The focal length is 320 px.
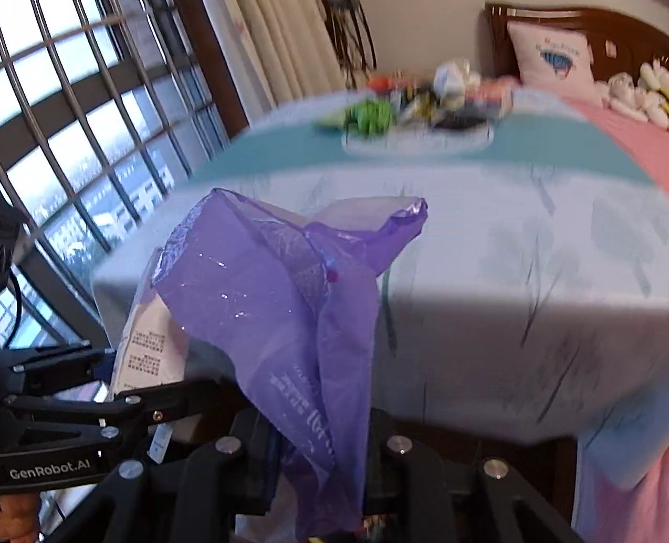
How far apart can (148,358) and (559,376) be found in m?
0.26

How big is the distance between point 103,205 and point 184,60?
1.751ft

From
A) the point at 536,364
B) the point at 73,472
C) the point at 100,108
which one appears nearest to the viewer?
the point at 73,472

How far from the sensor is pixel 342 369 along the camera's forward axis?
79 millimetres

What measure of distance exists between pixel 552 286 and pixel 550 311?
0.048ft

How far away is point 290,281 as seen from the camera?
0.317 ft

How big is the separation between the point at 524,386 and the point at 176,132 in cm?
94.5

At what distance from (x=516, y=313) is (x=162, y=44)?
103.1cm

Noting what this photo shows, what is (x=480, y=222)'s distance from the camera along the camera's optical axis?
0.700 ft

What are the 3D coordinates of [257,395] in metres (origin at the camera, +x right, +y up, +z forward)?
(-0.020, -0.033, 0.080)

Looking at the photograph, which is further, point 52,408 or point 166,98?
point 166,98

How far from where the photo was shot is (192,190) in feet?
1.33

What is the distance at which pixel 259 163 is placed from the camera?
0.41 m

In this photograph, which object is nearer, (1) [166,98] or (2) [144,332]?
(2) [144,332]

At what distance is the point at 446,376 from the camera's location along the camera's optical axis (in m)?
0.21

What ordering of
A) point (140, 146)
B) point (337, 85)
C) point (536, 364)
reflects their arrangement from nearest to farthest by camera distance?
point (536, 364), point (140, 146), point (337, 85)

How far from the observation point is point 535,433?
24.0cm

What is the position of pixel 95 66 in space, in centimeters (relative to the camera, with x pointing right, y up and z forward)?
(-54.6, 50.9, 48.2)

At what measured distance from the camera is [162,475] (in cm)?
6.2

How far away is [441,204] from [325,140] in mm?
239

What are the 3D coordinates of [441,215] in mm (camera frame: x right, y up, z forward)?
(80, 43, 229)

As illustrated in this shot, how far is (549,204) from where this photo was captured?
0.21 metres

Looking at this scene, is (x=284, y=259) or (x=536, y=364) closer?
(x=284, y=259)
